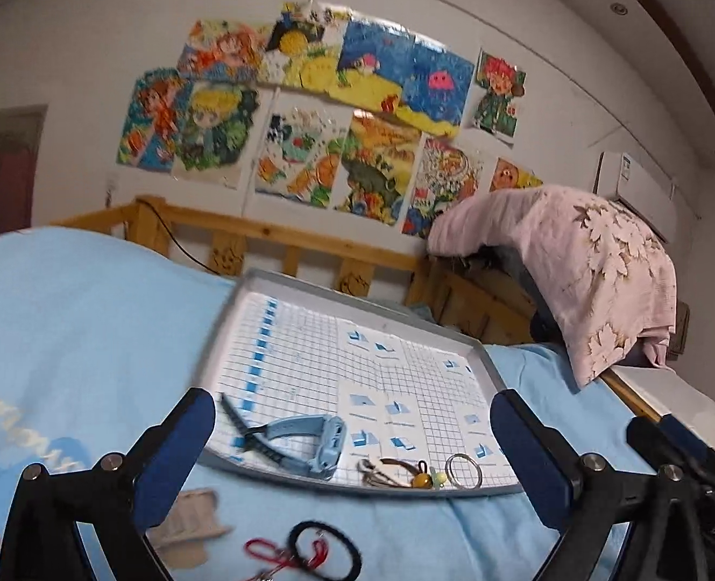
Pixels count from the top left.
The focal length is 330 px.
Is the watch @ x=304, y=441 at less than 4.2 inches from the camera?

No

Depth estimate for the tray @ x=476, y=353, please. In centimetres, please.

47.6 centimetres

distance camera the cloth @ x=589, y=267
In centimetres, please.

51.4 centimetres

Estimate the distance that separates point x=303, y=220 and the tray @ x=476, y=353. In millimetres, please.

818 millimetres

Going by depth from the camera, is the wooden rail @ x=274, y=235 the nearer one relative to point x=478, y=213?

No

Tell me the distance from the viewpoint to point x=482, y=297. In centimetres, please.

93.4 centimetres

